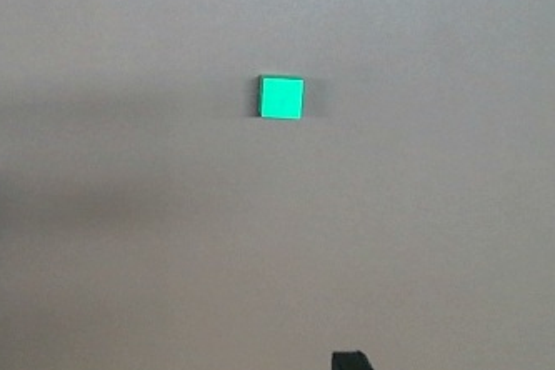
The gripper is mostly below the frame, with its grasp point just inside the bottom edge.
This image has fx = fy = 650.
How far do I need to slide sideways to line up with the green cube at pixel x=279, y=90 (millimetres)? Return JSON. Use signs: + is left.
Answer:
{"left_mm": -98}
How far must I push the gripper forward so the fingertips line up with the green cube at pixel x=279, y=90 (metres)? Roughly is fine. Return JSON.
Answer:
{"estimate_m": 0.42}
